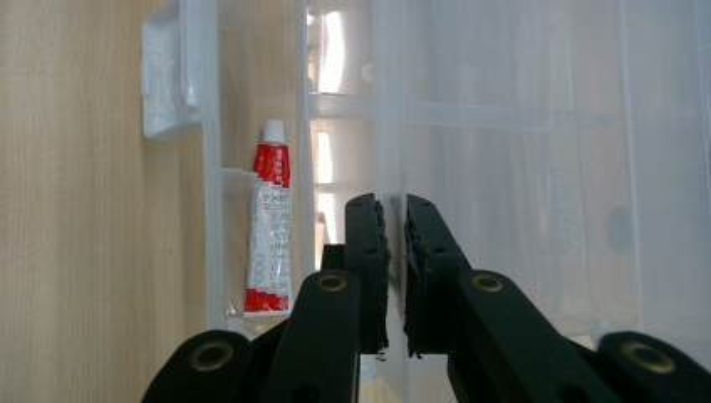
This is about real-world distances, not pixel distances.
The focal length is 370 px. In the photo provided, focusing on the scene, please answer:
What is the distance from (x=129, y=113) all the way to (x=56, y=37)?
63 mm

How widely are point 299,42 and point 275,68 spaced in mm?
27

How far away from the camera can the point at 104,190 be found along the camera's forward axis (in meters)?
0.233

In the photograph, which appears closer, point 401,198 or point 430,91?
point 401,198

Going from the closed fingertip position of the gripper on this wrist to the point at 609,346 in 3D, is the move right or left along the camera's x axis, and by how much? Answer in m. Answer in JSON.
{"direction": "right", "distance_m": 0.032}

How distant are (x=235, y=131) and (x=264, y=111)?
0.085 ft

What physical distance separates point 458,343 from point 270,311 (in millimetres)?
202

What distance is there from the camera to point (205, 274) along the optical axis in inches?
9.74

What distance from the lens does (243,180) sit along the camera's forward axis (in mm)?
250

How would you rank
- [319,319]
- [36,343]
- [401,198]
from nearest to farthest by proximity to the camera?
[319,319]
[401,198]
[36,343]

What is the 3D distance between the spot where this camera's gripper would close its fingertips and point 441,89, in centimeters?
11.4

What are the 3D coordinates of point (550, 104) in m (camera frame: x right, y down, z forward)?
(0.115, -0.056, 0.213)

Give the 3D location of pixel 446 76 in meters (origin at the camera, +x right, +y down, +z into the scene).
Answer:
(0.050, -0.068, 0.197)

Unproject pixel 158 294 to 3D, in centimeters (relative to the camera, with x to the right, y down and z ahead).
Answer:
(-12.9, 6.1, 23.8)

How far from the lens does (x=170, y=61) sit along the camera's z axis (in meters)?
0.194

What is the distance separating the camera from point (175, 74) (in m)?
0.191

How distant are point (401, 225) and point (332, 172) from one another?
0.564 feet

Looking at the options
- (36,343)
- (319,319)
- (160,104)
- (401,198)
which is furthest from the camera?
(36,343)

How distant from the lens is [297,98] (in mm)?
276

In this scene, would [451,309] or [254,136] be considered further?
[254,136]

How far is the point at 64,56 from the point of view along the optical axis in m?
0.233

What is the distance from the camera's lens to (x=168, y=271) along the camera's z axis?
24.1 cm

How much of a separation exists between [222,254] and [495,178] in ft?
0.594

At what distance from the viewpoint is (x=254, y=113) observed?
0.266 meters

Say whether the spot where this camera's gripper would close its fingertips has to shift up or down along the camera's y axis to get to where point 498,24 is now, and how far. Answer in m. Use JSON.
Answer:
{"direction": "up", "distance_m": 0.106}

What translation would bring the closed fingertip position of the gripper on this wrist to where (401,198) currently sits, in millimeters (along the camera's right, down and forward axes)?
(6, -7, 1)

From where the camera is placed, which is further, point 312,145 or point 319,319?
point 312,145
